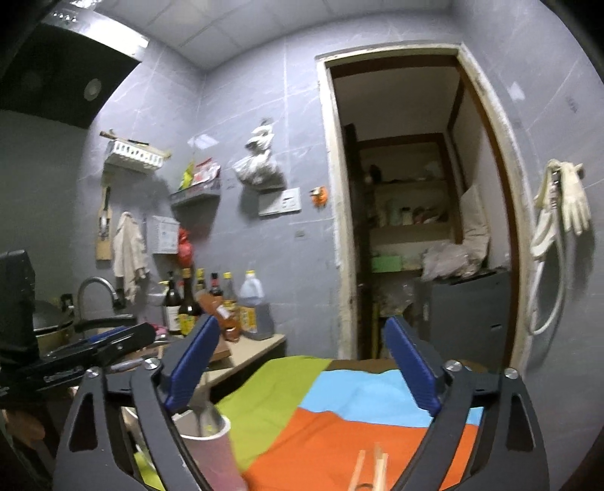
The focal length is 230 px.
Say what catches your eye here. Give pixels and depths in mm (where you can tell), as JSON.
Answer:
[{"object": "cloth", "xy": [339, 426], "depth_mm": 293}, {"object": "holder", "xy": [211, 446]}, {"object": "chopsticks", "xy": [380, 473]}]

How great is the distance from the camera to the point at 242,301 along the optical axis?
0.829 m

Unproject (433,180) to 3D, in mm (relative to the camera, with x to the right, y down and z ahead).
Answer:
(1162, -622, 1715)

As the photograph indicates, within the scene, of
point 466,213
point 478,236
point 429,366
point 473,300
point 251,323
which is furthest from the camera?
point 466,213

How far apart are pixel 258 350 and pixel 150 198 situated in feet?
2.605

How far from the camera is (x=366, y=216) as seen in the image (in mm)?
1623

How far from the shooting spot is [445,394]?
0.062m

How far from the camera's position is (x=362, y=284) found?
146.3cm

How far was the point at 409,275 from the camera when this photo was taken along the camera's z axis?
1.804 m

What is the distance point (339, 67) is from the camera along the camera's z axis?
2.779 feet

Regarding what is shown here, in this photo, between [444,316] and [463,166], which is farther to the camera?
[463,166]

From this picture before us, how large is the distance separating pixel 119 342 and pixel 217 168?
3.244 feet

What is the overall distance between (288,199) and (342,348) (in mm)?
576

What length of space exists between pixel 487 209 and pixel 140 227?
6.219 ft

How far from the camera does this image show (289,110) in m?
0.864

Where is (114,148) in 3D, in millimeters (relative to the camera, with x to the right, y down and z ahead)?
(-674, -375, 579)

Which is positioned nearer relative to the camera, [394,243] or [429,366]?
[429,366]

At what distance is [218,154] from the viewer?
100.5 centimetres
